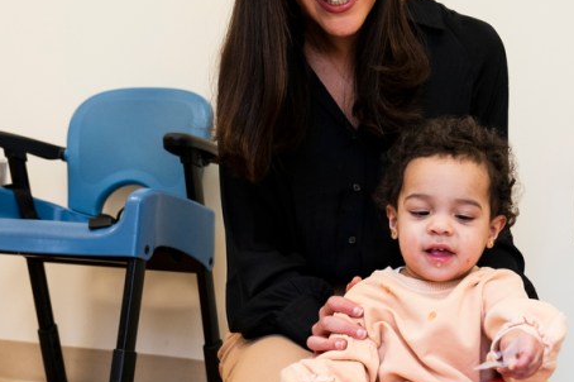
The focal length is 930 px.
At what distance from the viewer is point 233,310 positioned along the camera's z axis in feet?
5.20

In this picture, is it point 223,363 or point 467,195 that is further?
point 223,363

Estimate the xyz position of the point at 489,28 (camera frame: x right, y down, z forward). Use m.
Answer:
(0.36, -0.29, 1.63)

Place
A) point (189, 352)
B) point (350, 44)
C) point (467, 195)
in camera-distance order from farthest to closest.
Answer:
1. point (189, 352)
2. point (350, 44)
3. point (467, 195)

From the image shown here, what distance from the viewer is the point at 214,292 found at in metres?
2.07

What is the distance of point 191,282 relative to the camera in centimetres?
224

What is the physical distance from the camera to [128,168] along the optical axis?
2200 mm

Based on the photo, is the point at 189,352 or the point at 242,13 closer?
the point at 242,13

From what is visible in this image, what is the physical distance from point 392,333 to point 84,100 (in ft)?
4.31

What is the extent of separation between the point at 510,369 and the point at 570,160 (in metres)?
0.76

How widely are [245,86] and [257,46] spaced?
0.21 ft

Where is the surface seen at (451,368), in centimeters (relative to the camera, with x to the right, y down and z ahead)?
(23, 24, 125)

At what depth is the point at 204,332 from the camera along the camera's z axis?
210 centimetres

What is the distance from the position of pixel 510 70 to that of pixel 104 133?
938mm

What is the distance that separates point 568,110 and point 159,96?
36.1 inches

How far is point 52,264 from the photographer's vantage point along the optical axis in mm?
2454

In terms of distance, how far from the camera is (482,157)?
1.31m

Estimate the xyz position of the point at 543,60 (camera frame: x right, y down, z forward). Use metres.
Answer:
(0.52, -0.27, 1.85)

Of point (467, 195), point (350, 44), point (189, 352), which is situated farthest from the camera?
point (189, 352)

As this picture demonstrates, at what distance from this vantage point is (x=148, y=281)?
2.30m

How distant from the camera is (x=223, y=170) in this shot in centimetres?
158

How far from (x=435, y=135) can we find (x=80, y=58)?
1316 mm

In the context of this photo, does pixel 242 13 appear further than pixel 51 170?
No
